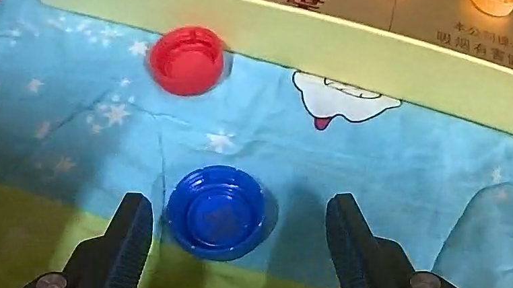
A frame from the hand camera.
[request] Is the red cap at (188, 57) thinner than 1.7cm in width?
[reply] no
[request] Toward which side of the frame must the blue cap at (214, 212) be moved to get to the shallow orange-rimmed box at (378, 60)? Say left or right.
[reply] right
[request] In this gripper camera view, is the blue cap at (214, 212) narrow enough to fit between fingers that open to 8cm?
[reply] yes
